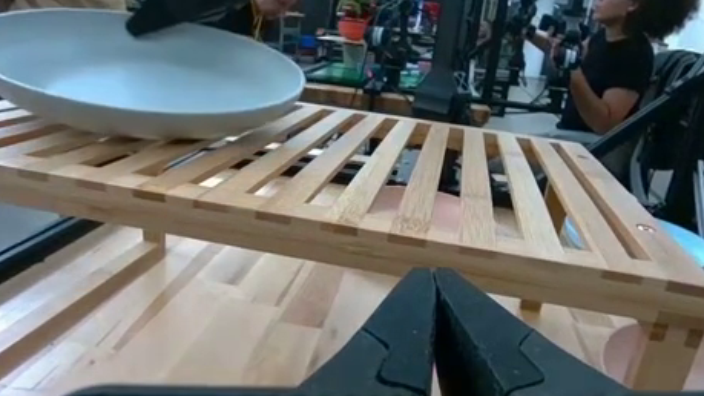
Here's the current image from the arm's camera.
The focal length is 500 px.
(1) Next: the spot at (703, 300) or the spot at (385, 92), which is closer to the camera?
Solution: The spot at (703, 300), I think.
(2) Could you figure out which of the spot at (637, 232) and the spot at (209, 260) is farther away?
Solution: That would be the spot at (209, 260).
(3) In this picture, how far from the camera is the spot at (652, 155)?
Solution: 30.5 inches, roughly.
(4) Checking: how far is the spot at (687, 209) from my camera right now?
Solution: Roughly 27.7 inches.
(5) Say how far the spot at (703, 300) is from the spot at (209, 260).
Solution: Looks like 17.2 inches.
